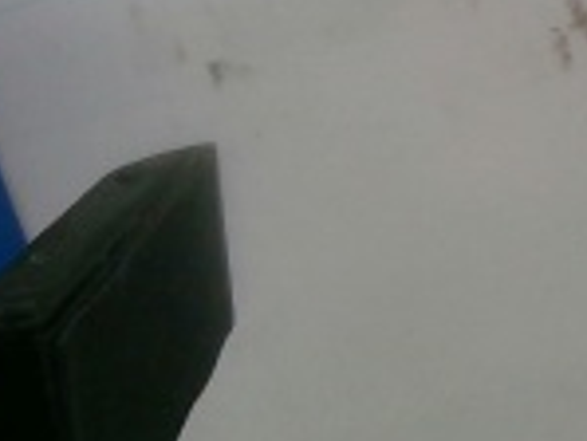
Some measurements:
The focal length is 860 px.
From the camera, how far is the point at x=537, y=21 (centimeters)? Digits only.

28

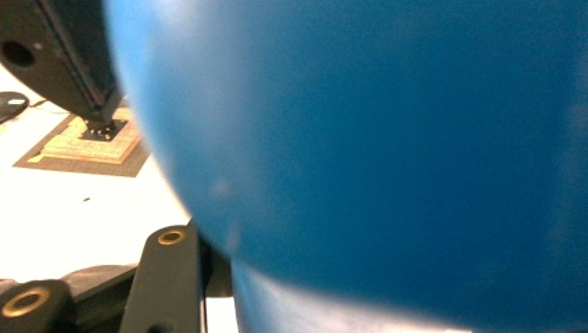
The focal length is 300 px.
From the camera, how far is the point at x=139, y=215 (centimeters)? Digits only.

126

